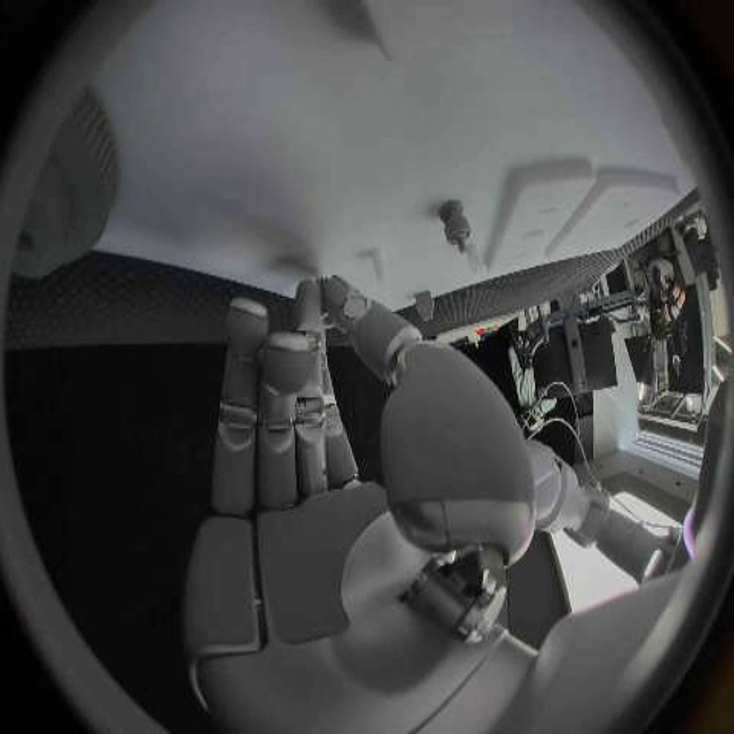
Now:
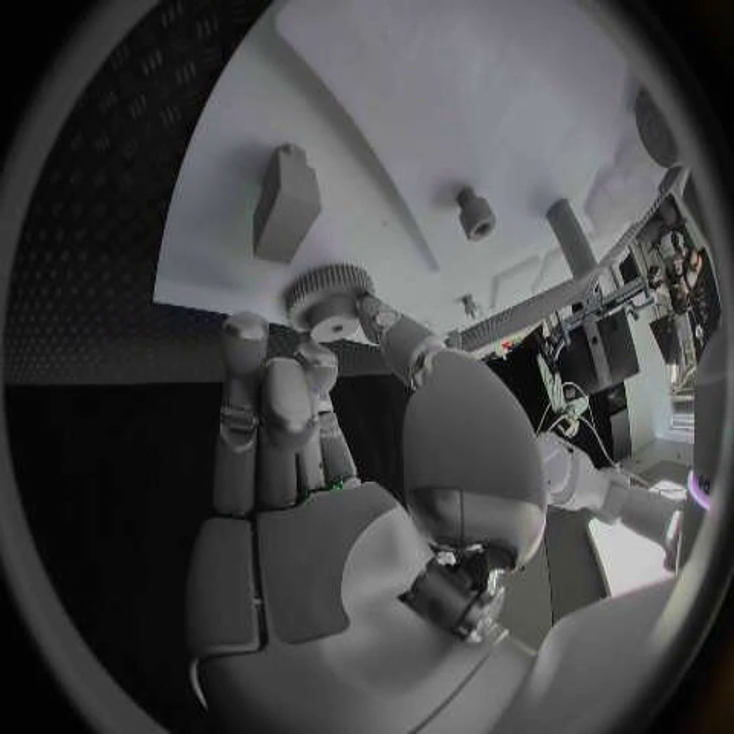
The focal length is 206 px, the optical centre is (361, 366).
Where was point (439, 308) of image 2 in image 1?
[395, 224]
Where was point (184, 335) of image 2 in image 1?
moved
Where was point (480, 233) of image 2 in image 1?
moved
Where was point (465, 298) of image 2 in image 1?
[448, 209]
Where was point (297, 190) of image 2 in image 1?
moved
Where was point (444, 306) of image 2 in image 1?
[404, 222]
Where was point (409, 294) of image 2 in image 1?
[299, 144]
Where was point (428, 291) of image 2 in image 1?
[356, 145]
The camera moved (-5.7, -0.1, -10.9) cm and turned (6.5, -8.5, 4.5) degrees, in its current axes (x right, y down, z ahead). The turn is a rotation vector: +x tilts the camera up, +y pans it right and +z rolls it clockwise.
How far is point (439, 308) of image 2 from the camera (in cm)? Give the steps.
Match in image 1: (395, 224)
Lens distortion: too large to triangulate
Estimated depth ≈ 21.6 cm
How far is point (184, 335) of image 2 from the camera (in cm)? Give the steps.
Match in image 1: it moved, so can't triangulate
Estimated depth ≈ 12.1 cm
